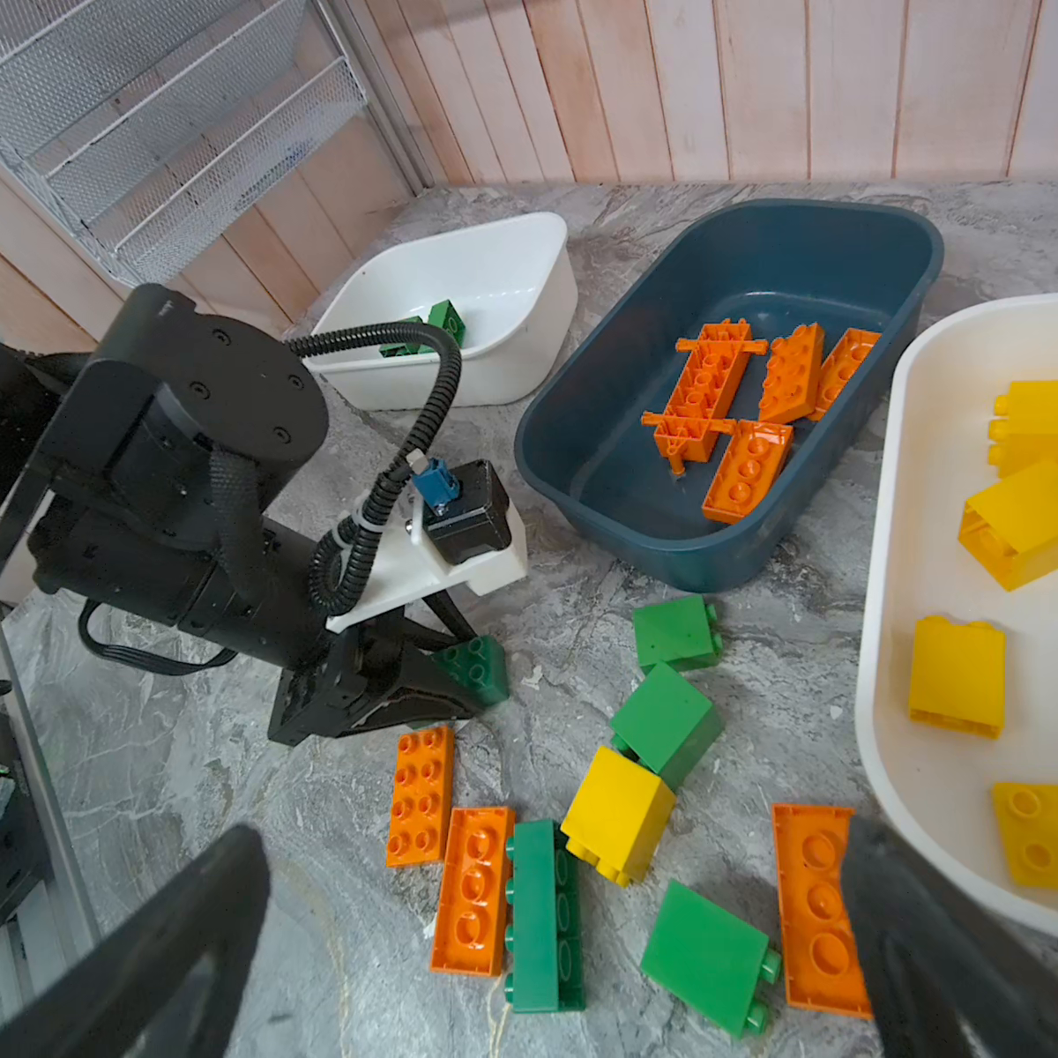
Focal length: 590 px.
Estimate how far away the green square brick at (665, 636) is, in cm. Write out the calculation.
True size ≈ 3.9 cm
Opposite edges: (636, 641), (713, 629)
Apparent size = √((713 − 636)² + (641 − 629)²) = 78 px
Distance = focal length × true size ÷ apparent size = 590 × 3.9 ÷ 78 = 29.5 cm
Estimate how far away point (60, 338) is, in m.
0.648
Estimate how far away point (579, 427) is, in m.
0.393
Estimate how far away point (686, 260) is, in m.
0.410
